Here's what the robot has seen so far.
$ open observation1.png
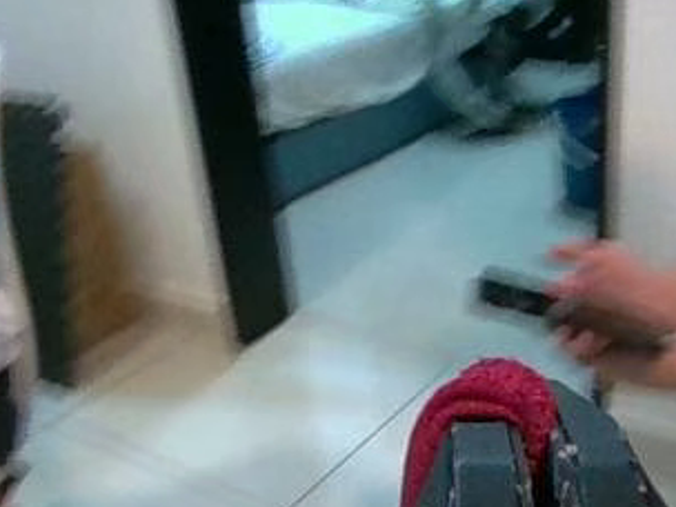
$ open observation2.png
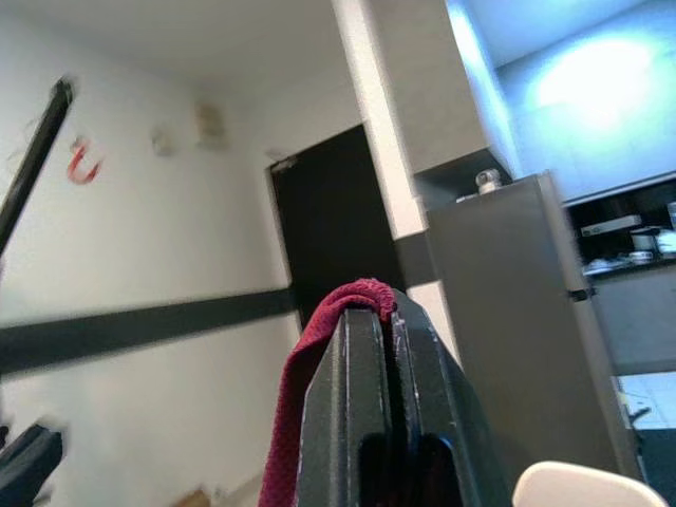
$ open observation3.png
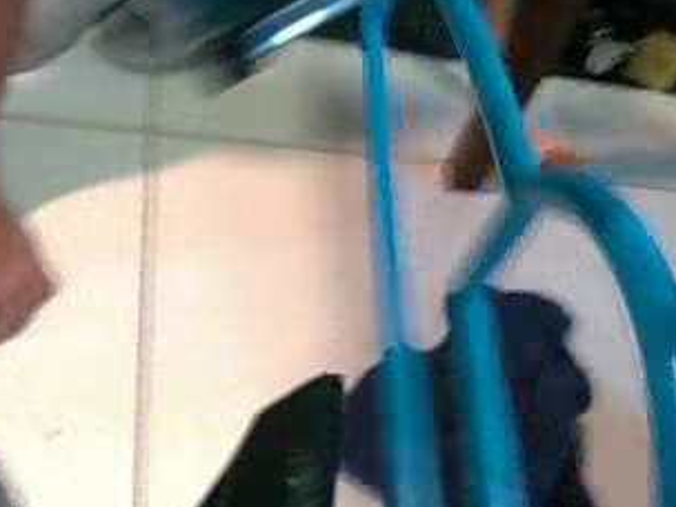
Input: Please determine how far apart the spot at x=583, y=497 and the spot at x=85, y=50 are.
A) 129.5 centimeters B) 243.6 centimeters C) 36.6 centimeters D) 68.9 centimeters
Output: D) 68.9 centimeters
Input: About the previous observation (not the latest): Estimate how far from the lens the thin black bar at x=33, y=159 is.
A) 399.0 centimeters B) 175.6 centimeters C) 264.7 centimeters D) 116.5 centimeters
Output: D) 116.5 centimeters
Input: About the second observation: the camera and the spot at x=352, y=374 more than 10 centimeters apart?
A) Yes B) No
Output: B) No
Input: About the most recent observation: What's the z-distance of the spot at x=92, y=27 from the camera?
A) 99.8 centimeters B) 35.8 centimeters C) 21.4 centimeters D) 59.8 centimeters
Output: A) 99.8 centimeters
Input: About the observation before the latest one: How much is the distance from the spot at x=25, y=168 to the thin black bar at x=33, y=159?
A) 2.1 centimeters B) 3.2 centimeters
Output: B) 3.2 centimeters
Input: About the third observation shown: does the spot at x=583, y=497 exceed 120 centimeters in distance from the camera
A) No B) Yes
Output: A) No
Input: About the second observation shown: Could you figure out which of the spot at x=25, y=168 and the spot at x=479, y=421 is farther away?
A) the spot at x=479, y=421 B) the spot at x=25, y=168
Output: B) the spot at x=25, y=168
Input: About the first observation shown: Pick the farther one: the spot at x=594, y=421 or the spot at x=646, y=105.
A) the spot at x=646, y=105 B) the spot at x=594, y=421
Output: A) the spot at x=646, y=105
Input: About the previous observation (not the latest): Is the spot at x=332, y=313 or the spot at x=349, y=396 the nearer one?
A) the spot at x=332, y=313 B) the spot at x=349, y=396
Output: B) the spot at x=349, y=396
